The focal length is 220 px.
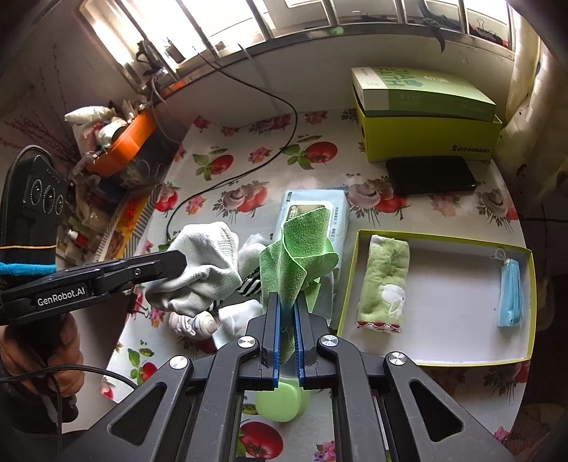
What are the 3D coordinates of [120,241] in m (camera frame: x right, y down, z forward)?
(-0.517, -0.001, 0.550)

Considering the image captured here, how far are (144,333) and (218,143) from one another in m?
0.51

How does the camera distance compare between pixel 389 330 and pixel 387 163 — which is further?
pixel 387 163

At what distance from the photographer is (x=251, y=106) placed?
19.13 inches

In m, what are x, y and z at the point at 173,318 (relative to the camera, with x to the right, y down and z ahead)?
(-0.177, 0.123, 0.302)

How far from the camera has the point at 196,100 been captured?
1.550ft

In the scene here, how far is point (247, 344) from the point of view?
78 millimetres

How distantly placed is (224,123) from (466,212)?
0.62 m

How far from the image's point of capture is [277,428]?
0.21 meters

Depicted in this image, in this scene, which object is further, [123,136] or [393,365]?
[123,136]

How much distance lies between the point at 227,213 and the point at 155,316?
258mm

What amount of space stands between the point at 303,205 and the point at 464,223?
0.25 meters

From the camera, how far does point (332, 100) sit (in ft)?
1.40

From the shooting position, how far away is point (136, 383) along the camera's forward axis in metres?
0.31

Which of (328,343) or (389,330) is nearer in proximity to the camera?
(328,343)

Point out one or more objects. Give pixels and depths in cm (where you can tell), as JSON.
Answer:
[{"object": "blue face mask", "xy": [509, 291]}, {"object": "folded green towel", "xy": [385, 284], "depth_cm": 22.6}, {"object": "shallow box", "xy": [444, 359], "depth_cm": 18.2}, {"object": "worktop", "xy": [249, 170], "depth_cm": 44.9}, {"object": "green cloth", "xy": [298, 256], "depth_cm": 11.6}]

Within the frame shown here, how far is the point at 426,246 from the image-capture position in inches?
9.74

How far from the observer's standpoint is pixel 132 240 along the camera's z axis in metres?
0.48
